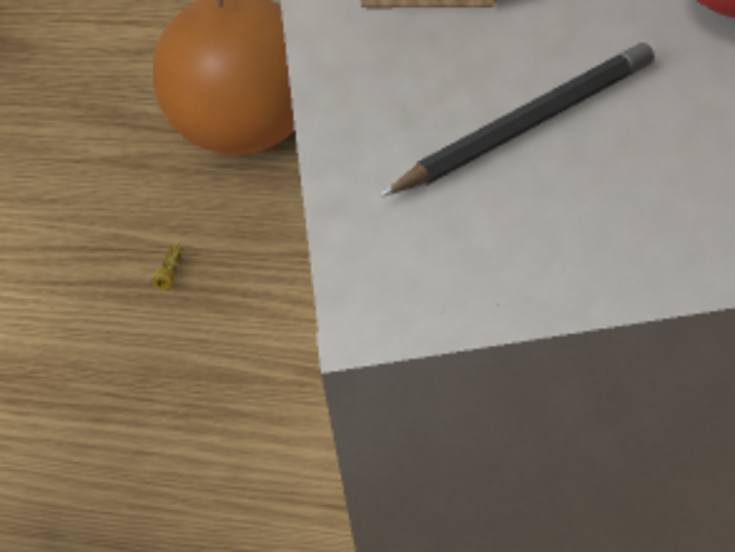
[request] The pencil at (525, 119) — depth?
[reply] Estimated at 0.513 m.
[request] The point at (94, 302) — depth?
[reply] Estimated at 0.774 m.
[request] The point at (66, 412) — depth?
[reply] Estimated at 0.718 m.
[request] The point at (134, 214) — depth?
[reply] Estimated at 0.823 m.
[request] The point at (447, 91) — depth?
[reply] Estimated at 0.540 m.
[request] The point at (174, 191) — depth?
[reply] Estimated at 0.833 m.
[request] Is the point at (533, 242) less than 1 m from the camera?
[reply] Yes
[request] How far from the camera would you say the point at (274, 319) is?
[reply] Depth: 0.748 m.
